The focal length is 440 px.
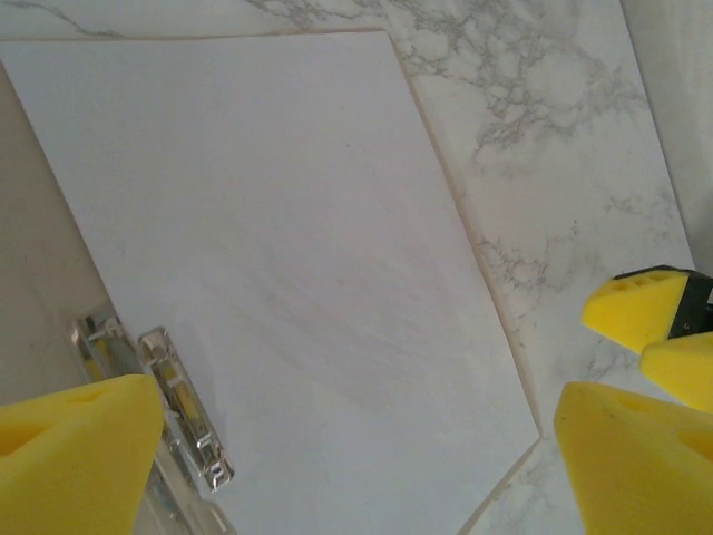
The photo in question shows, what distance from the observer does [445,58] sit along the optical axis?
1.049 ft

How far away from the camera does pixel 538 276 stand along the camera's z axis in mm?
344

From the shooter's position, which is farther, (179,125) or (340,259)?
(340,259)

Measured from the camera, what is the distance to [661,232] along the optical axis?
1.658ft

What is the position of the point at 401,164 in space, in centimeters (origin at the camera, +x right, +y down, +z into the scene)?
(2.9, -6.4, 27.5)

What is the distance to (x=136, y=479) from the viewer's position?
0.283ft

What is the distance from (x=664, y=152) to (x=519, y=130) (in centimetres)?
33.5

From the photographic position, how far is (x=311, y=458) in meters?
0.21

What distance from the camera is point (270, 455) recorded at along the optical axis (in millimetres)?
194

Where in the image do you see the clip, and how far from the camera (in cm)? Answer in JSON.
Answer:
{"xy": [178, 412], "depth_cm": 17.3}

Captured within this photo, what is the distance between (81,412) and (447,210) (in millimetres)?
253

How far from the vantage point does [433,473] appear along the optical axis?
0.25 meters

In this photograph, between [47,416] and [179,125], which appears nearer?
[47,416]

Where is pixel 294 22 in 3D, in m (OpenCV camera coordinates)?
(-0.034, -0.137, 0.244)

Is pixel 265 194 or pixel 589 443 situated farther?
pixel 265 194

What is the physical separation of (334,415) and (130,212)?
13.2 centimetres

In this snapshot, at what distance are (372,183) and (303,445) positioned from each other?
147mm

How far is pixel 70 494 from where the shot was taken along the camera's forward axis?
67mm
